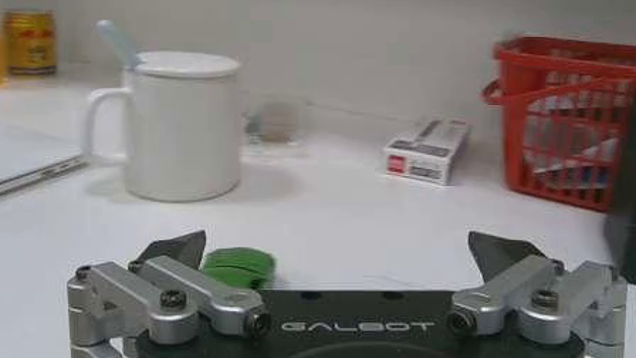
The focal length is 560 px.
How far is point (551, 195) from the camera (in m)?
0.447
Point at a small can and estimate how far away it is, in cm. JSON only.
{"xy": [29, 26], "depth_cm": 74.8}
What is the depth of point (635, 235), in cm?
32.4
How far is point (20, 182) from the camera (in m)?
0.414
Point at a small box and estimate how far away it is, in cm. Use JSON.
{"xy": [405, 159], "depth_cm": 48.4}
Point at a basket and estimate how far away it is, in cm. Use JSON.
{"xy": [565, 93], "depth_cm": 41.0}
